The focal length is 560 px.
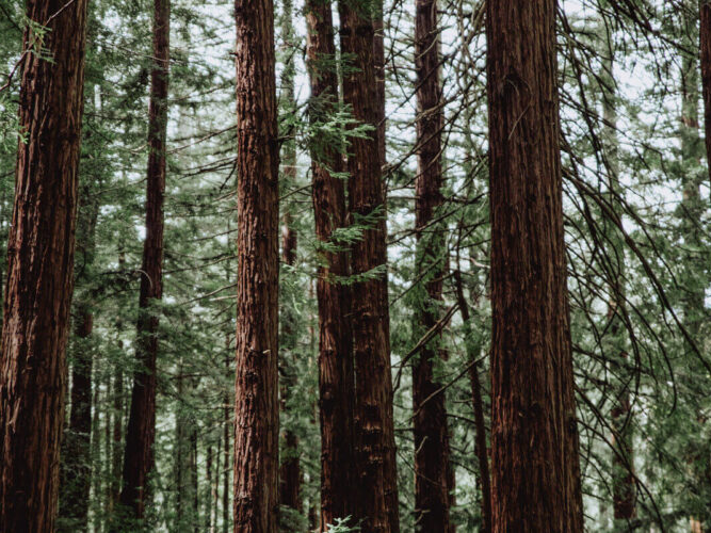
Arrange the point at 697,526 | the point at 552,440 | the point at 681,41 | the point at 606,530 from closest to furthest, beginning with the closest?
1. the point at 552,440
2. the point at 681,41
3. the point at 606,530
4. the point at 697,526

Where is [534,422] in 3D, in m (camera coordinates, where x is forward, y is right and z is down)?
(3.36, 1.07, 0.93)

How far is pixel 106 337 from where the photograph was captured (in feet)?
54.1

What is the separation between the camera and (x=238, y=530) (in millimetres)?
4128

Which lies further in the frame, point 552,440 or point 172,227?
point 172,227

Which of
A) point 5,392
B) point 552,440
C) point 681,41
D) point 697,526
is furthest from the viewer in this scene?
point 697,526

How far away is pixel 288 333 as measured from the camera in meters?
12.7

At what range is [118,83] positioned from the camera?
10871mm

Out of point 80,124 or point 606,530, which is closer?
point 80,124

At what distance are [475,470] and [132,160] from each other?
1053 centimetres

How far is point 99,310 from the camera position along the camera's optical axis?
39.4 ft

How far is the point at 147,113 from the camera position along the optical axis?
38.9 ft

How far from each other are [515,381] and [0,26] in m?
9.65

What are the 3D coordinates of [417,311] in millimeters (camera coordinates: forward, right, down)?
(7176, 788, 577)

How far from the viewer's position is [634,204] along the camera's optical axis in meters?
12.2

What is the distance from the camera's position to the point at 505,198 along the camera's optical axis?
362cm

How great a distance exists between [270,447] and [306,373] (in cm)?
777

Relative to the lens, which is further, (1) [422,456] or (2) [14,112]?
(1) [422,456]

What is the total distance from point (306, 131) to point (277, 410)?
7.59ft

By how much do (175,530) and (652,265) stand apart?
30.8 ft

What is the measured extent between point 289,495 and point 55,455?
9.71 metres

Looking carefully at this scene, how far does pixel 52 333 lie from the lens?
4197 mm

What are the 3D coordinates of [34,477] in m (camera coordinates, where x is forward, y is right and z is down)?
(4.00, -2.28, 1.49)
